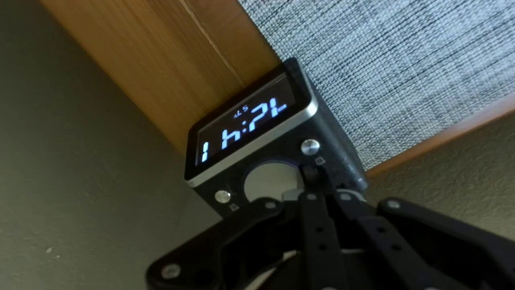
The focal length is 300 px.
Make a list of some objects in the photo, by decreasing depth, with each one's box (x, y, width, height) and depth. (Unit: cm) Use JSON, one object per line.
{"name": "grey woven placemat", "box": [239, 0, 276, 169], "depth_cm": 21.2}
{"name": "black digital alarm clock", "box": [185, 58, 183, 158], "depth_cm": 17.4}

